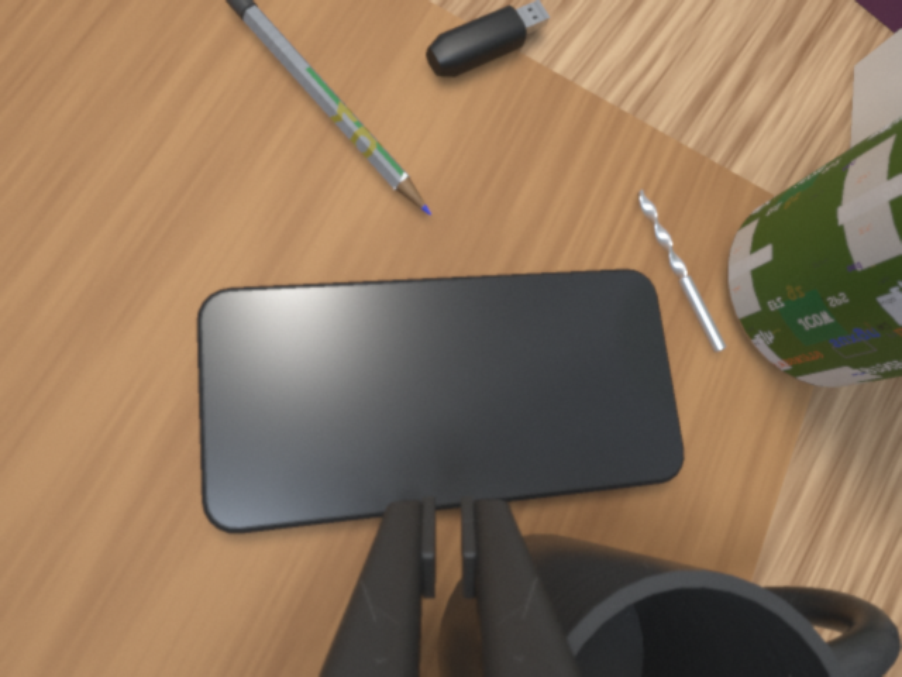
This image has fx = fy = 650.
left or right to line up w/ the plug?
Easy: right.

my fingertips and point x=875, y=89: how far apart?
Something like 0.246m.

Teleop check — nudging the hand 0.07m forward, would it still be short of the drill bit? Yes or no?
Yes

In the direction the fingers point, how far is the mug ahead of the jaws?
Estimated 0.014m.

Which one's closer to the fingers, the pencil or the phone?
Closer one's the phone.

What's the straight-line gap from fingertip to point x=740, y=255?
About 0.153m.

